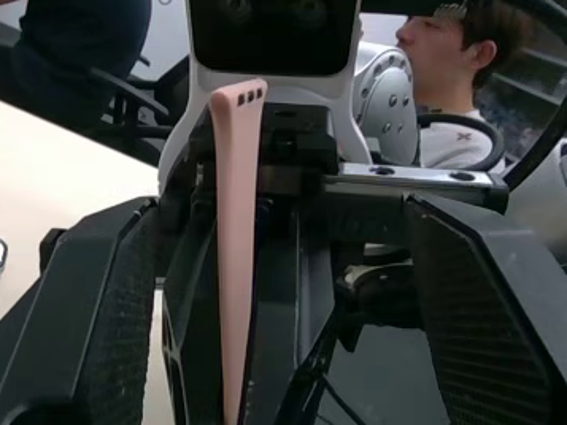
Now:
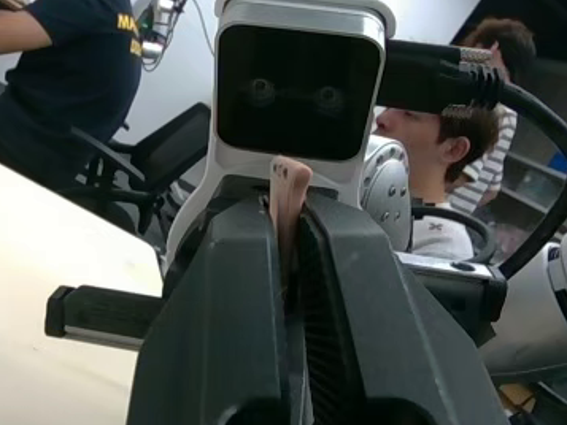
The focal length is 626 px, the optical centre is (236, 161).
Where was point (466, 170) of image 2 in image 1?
[495, 75]
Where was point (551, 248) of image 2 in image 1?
[564, 143]
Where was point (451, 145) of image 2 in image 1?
[477, 50]
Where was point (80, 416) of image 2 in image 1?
hidden
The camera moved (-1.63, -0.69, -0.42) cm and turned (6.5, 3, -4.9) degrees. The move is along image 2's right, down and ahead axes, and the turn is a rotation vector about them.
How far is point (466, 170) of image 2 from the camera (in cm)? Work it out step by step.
Match in image 1: (495, 75)
Lens distortion: small
Corrected for the turn = (495, 75) rotated by (-6.5, -3, 4.9) degrees = (459, 168)
Parallax in x = 459 - 466 = -7 px, too small to triangulate
Depth ≈ 97.8 cm
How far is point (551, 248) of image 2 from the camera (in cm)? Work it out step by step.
Match in image 1: (564, 143)
Lens distortion: small
Corrected for the turn = (564, 143) rotated by (-6.5, -3, 4.9) degrees = (522, 240)
Parallax in x = 522 - 551 = -29 px
Pixels from centre = 522 - 236 = 286 px
Depth = (focal length × move right - pixels from centre × move ahead) / parallax = (626 × (-1.63) - 286 × (-0.42)) / (-29) = (-1020.38 - (-120.12)) / (-29) = -900.26 / (-29) = 31.0 cm
